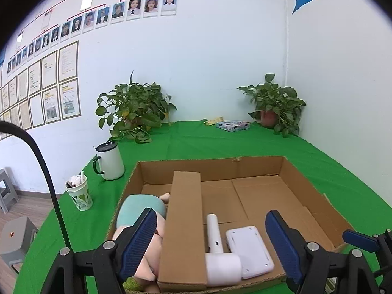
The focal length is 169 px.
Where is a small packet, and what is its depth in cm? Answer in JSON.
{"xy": [233, 126], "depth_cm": 100.8}
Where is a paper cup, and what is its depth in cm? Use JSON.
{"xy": [79, 194], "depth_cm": 33.7}
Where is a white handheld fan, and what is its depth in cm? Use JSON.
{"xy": [219, 252], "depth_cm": 25.4}
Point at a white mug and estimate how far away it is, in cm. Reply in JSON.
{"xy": [110, 161], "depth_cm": 47.7}
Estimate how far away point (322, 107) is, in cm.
79.3
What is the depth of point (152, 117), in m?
0.883
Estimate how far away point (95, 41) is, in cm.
78.8
